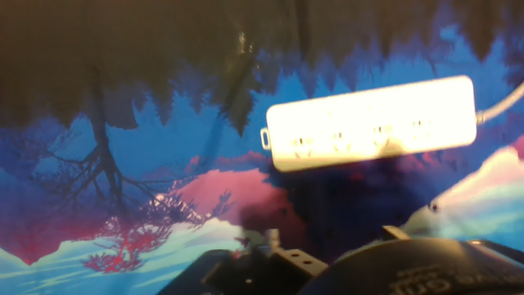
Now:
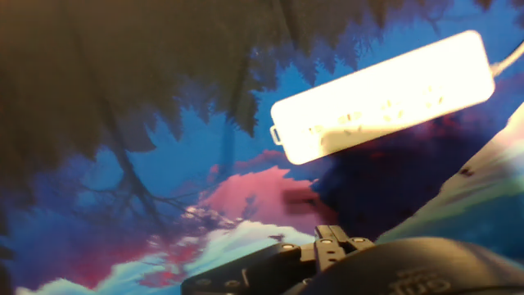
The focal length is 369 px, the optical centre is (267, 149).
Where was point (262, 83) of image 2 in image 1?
[262, 86]
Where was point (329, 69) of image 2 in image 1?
[329, 85]
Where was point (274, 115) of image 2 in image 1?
[269, 119]
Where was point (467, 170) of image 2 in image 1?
[436, 205]
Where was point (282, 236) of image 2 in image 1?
[248, 240]
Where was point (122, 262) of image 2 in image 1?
[71, 240]
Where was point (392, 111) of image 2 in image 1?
[381, 136]
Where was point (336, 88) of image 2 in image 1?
[333, 104]
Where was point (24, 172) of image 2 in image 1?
out of view
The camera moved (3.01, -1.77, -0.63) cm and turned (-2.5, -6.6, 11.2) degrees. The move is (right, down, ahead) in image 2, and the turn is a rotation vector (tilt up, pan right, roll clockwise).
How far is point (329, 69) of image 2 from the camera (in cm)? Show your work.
In image 1: (329, 85)
Lens distortion: small
With the camera's turn undone = (329, 85) rotated by (2.5, 6.6, -11.2) degrees = (358, 51)
Shift in x = 358 − 329 = 29 px
Pixels from centre = 358 − 267 = 91 px
Depth = (focal length × move right − pixels from centre × move ahead) ÷ shift = (369 × 3.01 − 91 × (-0.63)) ÷ 29 = (1110.69 − (-57.33)) ÷ 29 = 1168.02 ÷ 29 = 40.3 cm
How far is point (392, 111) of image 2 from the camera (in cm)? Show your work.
In image 1: (381, 136)
Lens distortion: small
With the camera's turn undone = (381, 136) rotated by (2.5, 6.6, -11.2) degrees = (423, 92)
Shift in x = 423 − 392 = 31 px
Pixels from centre = 423 − 267 = 156 px
Depth = (focal length × move right − pixels from centre × move ahead) ÷ shift = (369 × 3.01 − 156 × (-0.63)) ÷ 31 = (1110.69 − (-98.28)) ÷ 31 = 1208.97 ÷ 31 = 39.0 cm
